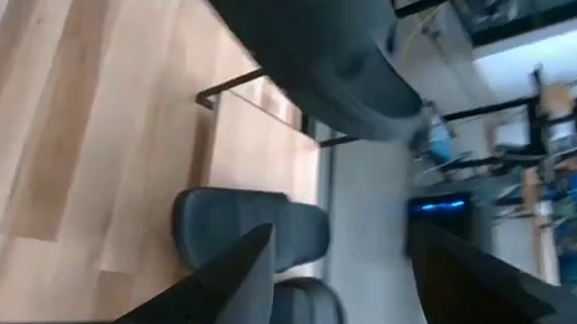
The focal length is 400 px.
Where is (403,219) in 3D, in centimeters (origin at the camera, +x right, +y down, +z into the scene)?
(88.2, 43.5, 301.5)

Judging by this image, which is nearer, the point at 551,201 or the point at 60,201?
the point at 60,201

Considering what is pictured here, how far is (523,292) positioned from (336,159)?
7.700ft

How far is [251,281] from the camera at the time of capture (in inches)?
3.00

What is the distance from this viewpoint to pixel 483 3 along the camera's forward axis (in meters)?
2.724

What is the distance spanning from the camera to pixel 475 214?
9.045 feet

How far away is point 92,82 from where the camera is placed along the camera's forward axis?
40.6 centimetres

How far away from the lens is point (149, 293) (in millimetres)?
416

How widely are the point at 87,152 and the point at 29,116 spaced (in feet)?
0.184

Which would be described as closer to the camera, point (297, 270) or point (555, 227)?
point (297, 270)

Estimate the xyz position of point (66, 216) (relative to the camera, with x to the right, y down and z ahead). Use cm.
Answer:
(-19.8, 4.9, 36.8)

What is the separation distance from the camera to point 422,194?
319.3 cm

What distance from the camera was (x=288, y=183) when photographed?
0.547 meters

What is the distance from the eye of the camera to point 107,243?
392 millimetres

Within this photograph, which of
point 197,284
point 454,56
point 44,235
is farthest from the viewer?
point 454,56

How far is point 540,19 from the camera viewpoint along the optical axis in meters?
4.397

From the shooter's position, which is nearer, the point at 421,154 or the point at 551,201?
the point at 551,201

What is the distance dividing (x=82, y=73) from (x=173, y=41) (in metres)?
0.125

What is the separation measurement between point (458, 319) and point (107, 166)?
0.390 meters

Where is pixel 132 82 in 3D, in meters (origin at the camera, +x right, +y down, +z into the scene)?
(-0.166, -0.085, 0.439)

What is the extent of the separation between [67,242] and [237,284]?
0.352 metres

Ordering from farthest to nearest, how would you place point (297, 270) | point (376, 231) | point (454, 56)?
point (454, 56) → point (376, 231) → point (297, 270)

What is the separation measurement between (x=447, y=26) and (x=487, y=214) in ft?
8.537
